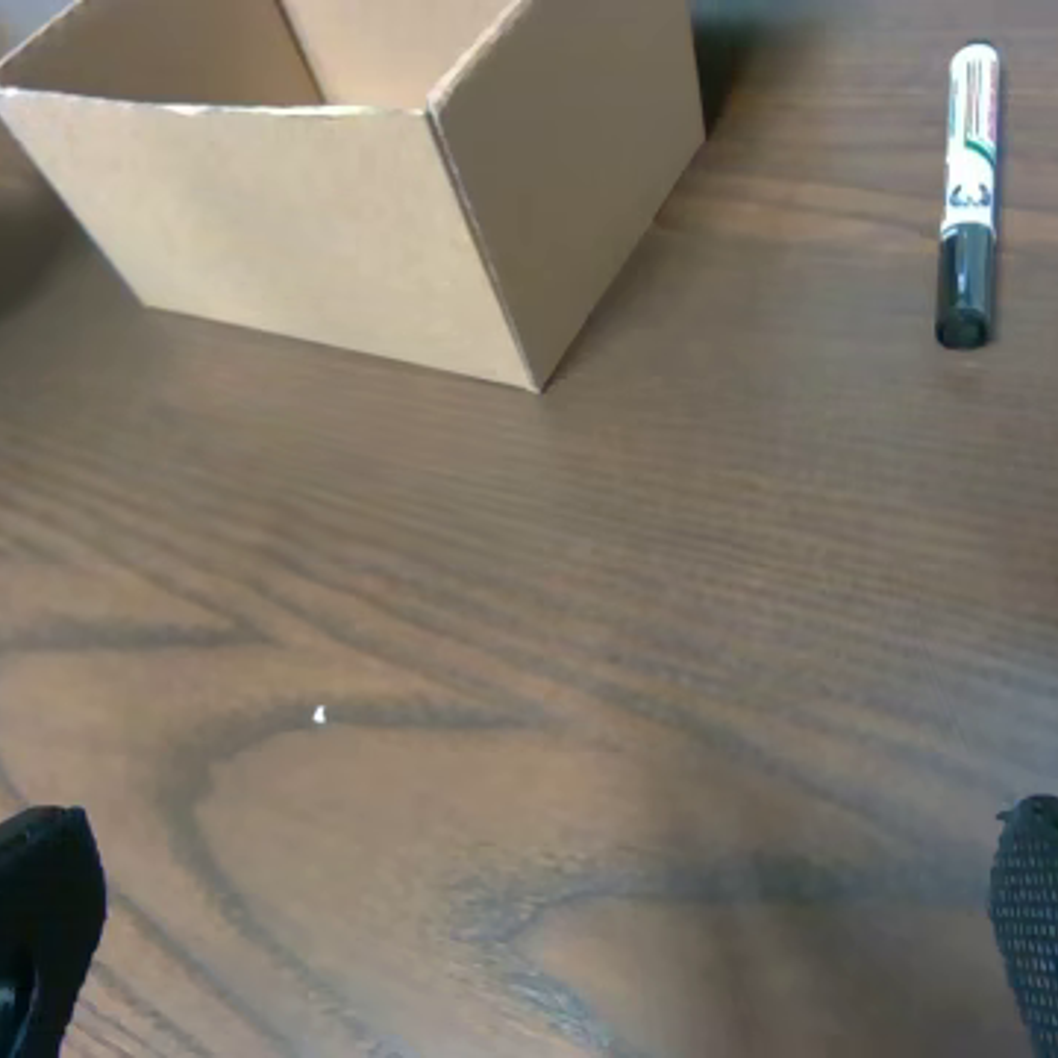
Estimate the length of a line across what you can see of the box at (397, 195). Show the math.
True size ≈ 21.2 cm
Opposite edges: (63, 195), (665, 195)
Size in the image = 665 - 63 = 602 px
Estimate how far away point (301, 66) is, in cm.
41.7
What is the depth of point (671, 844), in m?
0.21
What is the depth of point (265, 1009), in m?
0.21
